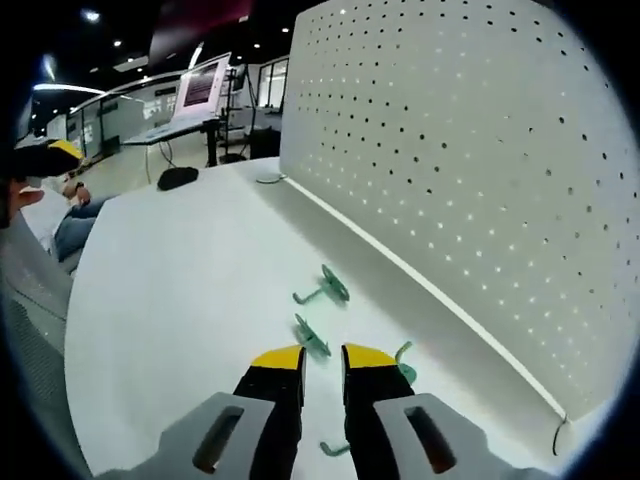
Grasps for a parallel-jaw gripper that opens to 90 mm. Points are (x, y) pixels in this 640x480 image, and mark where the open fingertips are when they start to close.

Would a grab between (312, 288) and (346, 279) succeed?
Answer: Yes

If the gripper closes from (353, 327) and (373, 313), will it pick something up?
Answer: No

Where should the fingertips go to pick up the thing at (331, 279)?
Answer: [[315, 299], [351, 280]]

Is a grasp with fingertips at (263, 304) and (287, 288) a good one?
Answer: No

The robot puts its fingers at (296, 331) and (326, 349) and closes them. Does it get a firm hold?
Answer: No

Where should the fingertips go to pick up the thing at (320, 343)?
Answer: [[298, 348], [321, 330]]

